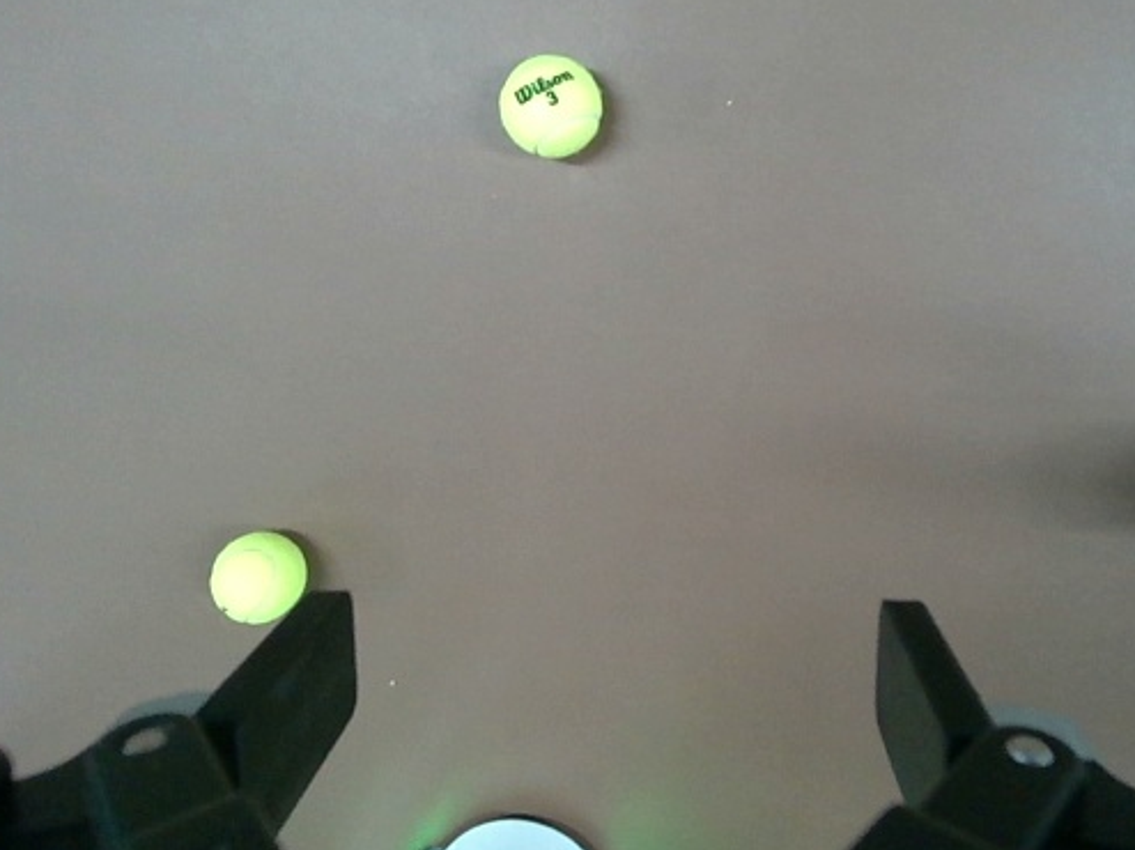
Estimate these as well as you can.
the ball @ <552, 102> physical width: 7 cm
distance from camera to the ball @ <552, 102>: 58 cm
